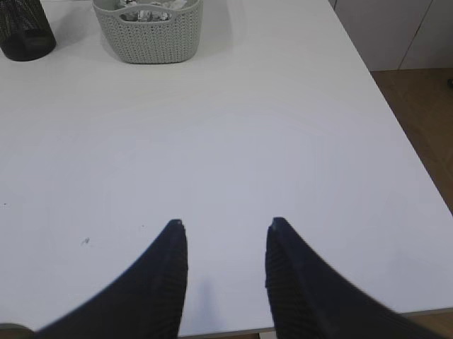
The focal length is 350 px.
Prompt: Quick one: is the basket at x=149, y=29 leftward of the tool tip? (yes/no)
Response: yes

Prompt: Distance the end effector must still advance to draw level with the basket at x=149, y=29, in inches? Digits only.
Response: 16.2

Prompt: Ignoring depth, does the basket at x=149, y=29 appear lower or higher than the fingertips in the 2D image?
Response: higher

